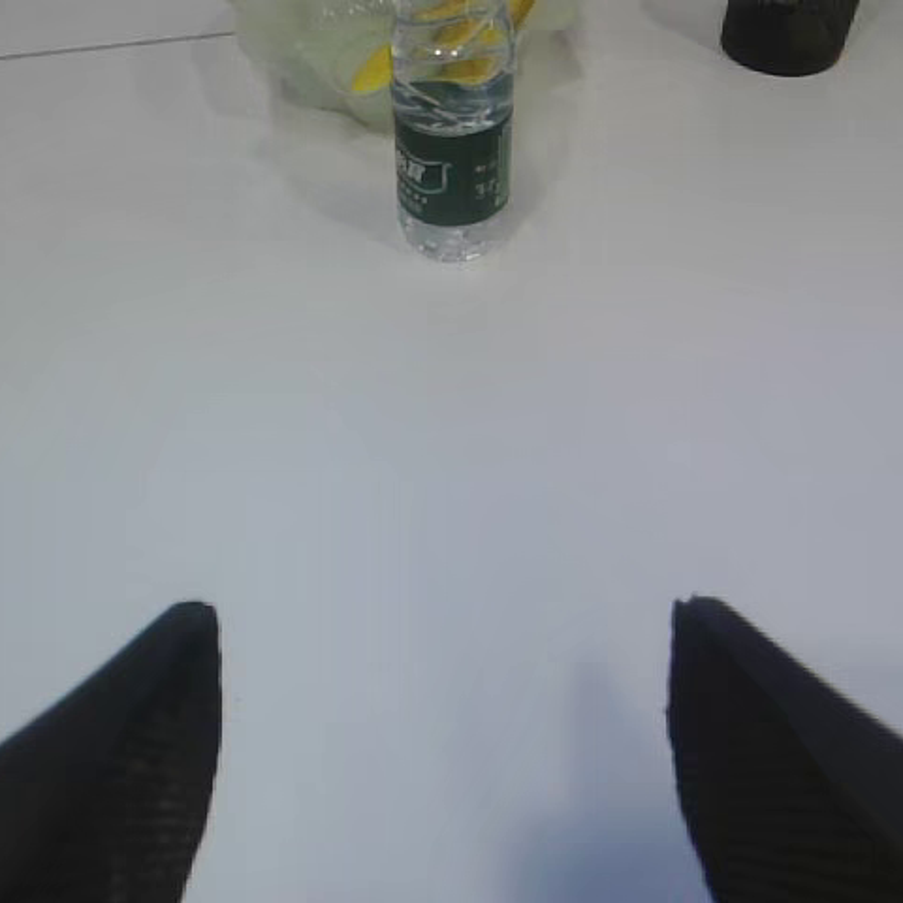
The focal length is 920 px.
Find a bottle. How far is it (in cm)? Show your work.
Position in the image: (454, 46)
Edge pixels: (396, 130), (510, 130)
Apparent span = 510 - 396 = 114 px
Actual span ~ 5.5 cm
Depth = focal length * actual span / apparent span = 920 * 5.5 / 114 = 44.4 cm
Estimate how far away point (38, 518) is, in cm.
40.5
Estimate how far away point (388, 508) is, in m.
0.40
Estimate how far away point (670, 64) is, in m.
0.62
